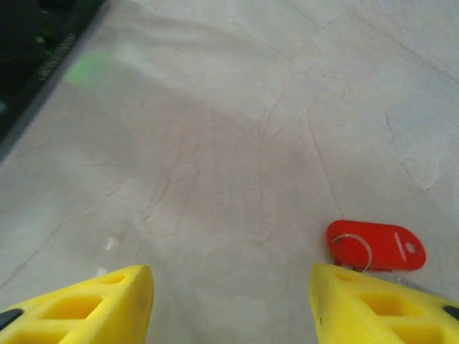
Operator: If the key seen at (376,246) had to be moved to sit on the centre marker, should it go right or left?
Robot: left
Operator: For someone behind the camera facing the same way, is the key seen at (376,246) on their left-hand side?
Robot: no
